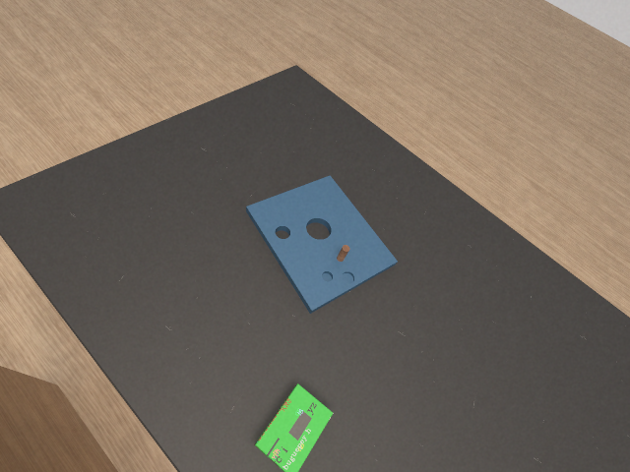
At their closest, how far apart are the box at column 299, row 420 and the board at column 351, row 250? 94 millimeters
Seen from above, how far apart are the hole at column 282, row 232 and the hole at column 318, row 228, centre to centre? 56 millimeters
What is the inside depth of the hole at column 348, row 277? 5 millimeters
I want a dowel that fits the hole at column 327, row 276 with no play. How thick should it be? 16 millimeters
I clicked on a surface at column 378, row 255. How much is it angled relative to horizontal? 0 deg
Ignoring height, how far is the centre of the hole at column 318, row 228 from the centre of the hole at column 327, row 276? 80 millimeters
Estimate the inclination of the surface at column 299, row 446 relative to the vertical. 90 deg
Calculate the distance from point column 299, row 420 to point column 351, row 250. 240 millimeters
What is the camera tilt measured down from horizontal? 56 deg
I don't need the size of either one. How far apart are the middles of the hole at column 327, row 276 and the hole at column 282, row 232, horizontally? 93 millimeters
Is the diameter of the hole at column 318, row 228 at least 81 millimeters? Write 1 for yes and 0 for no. 0
